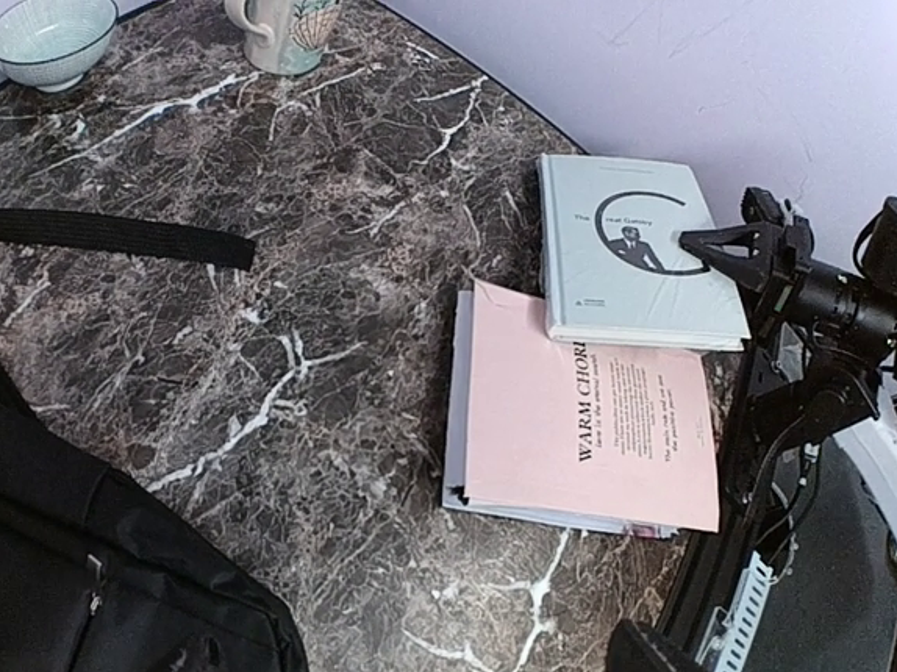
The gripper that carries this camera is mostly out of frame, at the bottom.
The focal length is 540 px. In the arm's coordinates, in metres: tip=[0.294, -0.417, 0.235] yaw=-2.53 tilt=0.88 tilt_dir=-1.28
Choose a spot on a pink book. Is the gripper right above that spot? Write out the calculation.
Pink book: pixel (577, 411)
Spot straight below the gripper: (293, 615)
Gap right in the picture ≈ 0.179 m
Gap up in the picture ≈ 0.124 m
Picture right, in the arm's axes = (cos(yaw), sin(yaw)) = (cos(-2.53), sin(-2.53)) = (-0.819, -0.574)
Picture up, in the arm's axes = (-sin(yaw), cos(yaw)) = (0.574, -0.819)
Move = gap right · picture right + gap up · picture up = 0.179 · (-0.819, -0.574) + 0.124 · (0.574, -0.819) = (-0.075, -0.204) m
New position = tip + move = (0.294, -0.417) + (-0.075, -0.204) = (0.219, -0.621) m
Length of the move = √((-0.075)² + (-0.204)²) = 0.217 m
Lined up (within 0.02 m)? 0.217 ≥ 0.02, so no
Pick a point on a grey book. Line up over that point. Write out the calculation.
Grey book: pixel (627, 249)
Spot straight below the gripper: (293, 615)
Gap right in the picture ≈ 0.232 m
Gap up in the picture ≈ 0.253 m
Picture right, in the arm's axes = (cos(yaw), sin(yaw)) = (cos(-2.53), sin(-2.53)) = (-0.819, -0.574)
Picture up, in the arm's axes = (-sin(yaw), cos(yaw)) = (0.574, -0.819)
Move = gap right · picture right + gap up · picture up = 0.232 · (-0.819, -0.574) + 0.253 · (0.574, -0.819) = (-0.045, -0.340) m
New position = tip + move = (0.294, -0.417) + (-0.045, -0.340) = (0.249, -0.757) m
Length of the move = √((-0.045)² + (-0.340)²) = 0.343 m
Lined up before moving (within 0.02 m)? 0.343 ≥ 0.02, so no
